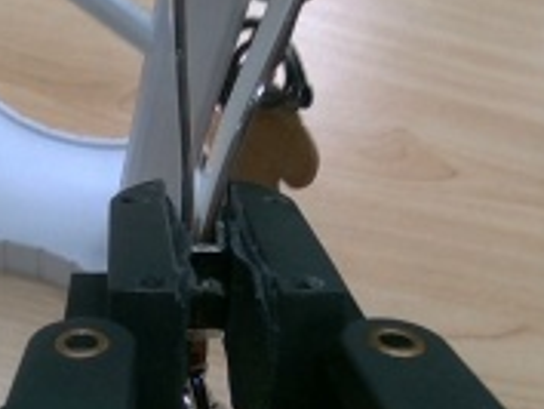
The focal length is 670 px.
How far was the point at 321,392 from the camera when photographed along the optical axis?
8.2cm

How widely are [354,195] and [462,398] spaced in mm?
185

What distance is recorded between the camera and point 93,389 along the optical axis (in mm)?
62

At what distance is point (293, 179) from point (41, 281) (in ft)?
0.273

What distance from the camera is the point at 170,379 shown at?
0.253 feet

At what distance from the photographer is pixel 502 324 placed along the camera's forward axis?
23.6cm

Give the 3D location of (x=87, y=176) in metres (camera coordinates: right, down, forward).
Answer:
(-0.058, -0.009, 0.205)

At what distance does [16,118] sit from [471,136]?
0.180m

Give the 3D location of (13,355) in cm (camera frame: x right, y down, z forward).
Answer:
(-7.2, 4.3, 17.8)

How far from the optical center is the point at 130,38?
0.145 meters

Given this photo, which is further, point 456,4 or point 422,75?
point 456,4

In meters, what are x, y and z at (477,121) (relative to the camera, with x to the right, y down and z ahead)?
(0.082, -0.034, 0.295)

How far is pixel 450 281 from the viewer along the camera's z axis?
0.788 feet

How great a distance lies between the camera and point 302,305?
0.260ft

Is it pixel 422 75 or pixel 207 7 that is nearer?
pixel 207 7

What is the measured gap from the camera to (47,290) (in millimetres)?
193

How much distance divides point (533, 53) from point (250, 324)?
28.9cm

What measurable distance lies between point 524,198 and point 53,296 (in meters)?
0.181

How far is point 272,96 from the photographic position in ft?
0.508

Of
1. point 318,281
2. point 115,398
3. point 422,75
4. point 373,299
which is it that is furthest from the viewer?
point 422,75

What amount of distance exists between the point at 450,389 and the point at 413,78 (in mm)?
247

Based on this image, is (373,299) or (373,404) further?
(373,299)

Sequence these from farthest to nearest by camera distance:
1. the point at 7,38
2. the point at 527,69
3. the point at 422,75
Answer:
the point at 527,69 → the point at 422,75 → the point at 7,38
